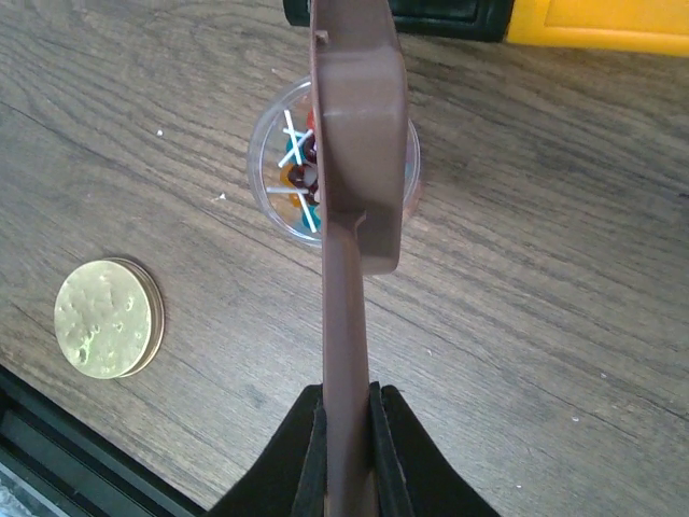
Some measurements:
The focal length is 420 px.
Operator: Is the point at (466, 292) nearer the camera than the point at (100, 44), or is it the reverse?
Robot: The point at (466, 292).
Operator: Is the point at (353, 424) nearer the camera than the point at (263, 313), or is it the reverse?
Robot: The point at (353, 424).
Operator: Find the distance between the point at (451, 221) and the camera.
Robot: 24.2 centimeters.
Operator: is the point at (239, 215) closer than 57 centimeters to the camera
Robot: Yes.
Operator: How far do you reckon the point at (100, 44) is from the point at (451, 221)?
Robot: 28.5 centimeters.
